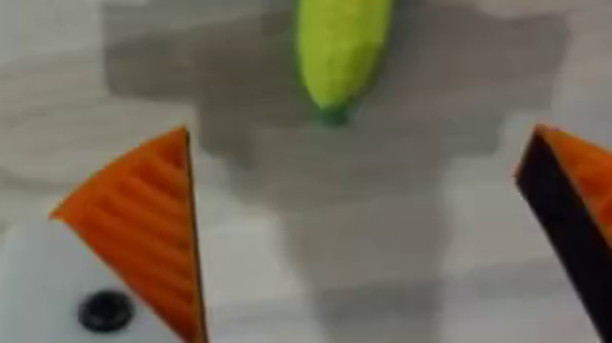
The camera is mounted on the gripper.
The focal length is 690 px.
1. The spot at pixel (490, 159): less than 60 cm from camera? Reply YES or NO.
YES
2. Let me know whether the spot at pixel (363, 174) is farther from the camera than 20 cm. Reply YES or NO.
YES
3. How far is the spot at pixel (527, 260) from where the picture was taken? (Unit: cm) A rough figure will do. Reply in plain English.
The range from the camera to the spot at pixel (527, 260) is 33 cm.
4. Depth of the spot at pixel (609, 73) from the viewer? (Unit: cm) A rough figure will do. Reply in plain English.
The distance from the camera to the spot at pixel (609, 73) is 30 cm.
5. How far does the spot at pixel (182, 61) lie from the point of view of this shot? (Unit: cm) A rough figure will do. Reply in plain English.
Looking through the camera, the spot at pixel (182, 61) is about 29 cm away.
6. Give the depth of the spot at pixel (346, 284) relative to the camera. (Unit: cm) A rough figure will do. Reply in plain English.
The estimated depth of the spot at pixel (346, 284) from the camera is 33 cm.
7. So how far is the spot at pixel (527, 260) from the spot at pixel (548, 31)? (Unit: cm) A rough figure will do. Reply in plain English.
The vector from the spot at pixel (527, 260) to the spot at pixel (548, 31) has a length of 10 cm.
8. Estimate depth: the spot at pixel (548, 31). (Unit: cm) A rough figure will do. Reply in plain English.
From where the picture was taken, the spot at pixel (548, 31) is about 30 cm away.
